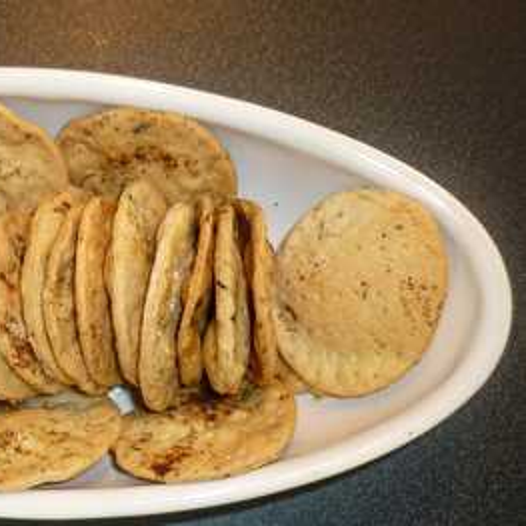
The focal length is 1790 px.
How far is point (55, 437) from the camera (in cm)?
56.6
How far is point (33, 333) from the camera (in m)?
0.545
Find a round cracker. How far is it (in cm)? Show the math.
Position in the image: (359, 291)
Edge pixels: (329, 393), (389, 191)
Size in pixels = sqrt((389 - 329)^2 + (393 - 191)^2) = 211 px
Actual size ≈ 6.8 cm
Distance = focal length * actual size / size in pixels = 1790 * 6.8 / 211 = 57.7 cm
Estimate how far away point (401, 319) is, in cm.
57.5
